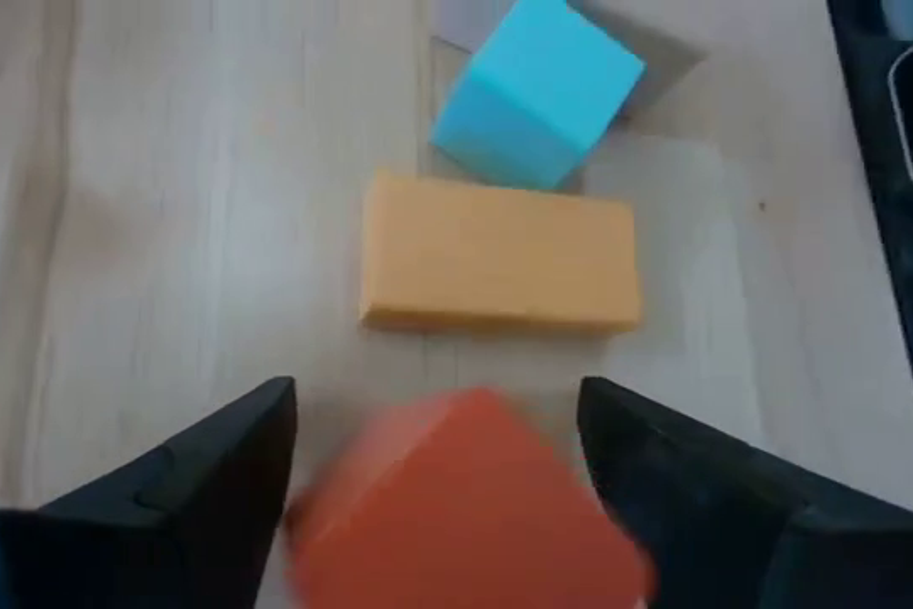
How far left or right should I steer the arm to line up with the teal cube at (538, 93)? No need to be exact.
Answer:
2 cm right
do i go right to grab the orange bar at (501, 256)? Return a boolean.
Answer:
true
